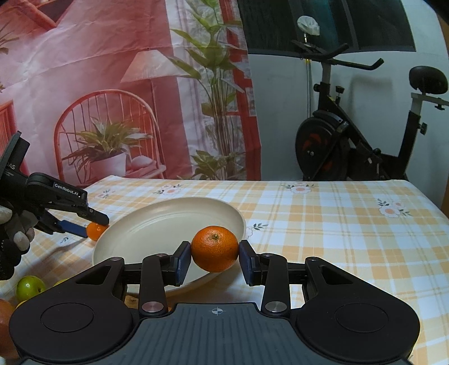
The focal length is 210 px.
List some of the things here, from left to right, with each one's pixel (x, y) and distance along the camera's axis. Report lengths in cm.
white plate: [161, 226], 30.6 cm
black exercise bike: [329, 146], 105.1 cm

